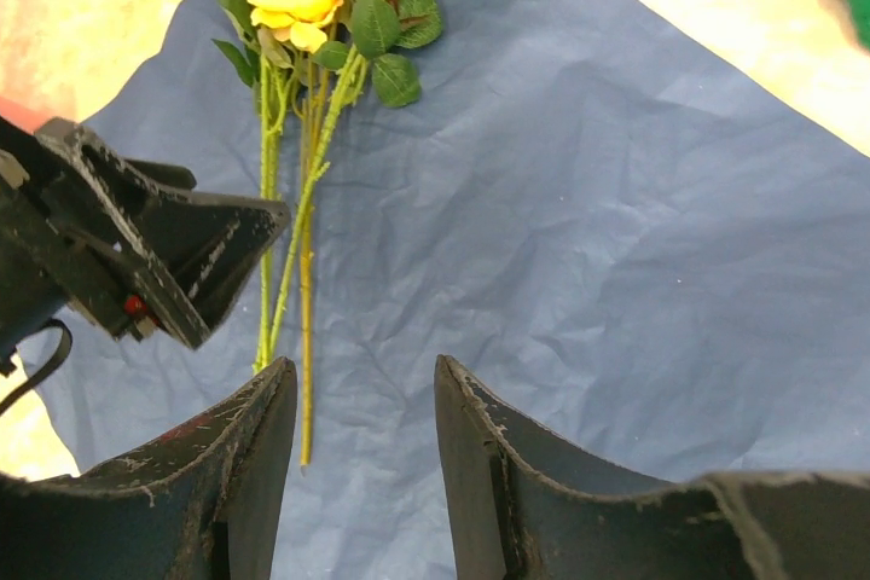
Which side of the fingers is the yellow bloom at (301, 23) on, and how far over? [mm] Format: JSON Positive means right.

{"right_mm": -46}

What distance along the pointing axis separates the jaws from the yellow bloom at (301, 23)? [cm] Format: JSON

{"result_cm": 27.4}

